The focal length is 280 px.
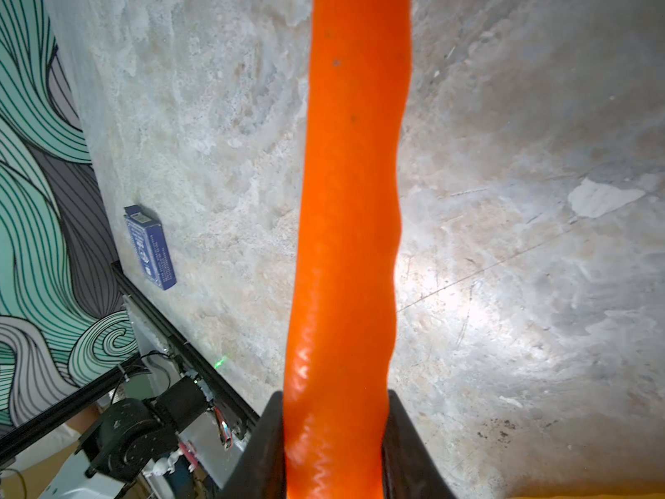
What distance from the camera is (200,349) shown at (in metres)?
0.442

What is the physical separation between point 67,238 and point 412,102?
623 mm

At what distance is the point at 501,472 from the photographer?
186 mm

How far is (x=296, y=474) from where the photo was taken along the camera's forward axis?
70 millimetres

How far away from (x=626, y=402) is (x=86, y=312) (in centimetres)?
79.1

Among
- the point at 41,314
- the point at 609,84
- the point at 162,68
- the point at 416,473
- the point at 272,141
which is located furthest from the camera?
the point at 41,314

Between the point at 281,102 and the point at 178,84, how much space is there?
0.118 meters

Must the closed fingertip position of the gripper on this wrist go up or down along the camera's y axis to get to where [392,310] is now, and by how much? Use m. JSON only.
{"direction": "up", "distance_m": 0.035}

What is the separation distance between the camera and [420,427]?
0.704 feet

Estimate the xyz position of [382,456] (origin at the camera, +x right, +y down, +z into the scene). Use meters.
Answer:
(0.013, 0.052, 0.076)

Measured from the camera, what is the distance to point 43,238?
467 millimetres

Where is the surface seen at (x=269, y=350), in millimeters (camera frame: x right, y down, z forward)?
(-69, 104, 310)

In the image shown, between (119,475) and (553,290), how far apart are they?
1.647 feet

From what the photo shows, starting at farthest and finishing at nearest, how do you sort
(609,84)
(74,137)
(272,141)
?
1. (74,137)
2. (272,141)
3. (609,84)

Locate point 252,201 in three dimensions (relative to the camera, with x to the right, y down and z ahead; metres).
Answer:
(-0.066, -0.037, 0.232)

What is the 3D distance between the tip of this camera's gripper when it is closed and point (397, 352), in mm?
115

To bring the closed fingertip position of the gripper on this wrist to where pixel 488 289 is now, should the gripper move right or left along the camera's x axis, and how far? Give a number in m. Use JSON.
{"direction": "right", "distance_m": 0.081}

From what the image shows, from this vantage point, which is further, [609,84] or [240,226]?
[240,226]

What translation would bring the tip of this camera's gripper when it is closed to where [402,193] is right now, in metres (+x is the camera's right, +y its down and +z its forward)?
(0.039, -0.078, 0.059)

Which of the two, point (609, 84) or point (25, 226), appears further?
point (25, 226)

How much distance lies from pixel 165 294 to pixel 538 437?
0.482 metres

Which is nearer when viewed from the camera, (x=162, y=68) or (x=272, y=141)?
(x=272, y=141)

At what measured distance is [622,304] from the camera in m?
0.117

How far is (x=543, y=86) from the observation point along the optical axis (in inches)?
4.20

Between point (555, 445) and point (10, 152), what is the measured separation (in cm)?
66.5

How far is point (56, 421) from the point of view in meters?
0.607

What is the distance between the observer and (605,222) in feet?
0.363
